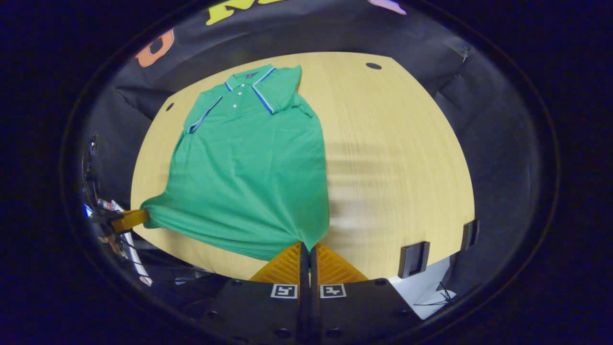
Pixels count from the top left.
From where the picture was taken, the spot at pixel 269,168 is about 25.2 centimeters away.
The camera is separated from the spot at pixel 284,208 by 22.4 centimeters.
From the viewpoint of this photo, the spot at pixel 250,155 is 26.2 centimeters away.
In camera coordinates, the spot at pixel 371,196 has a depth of 22.9 centimeters.
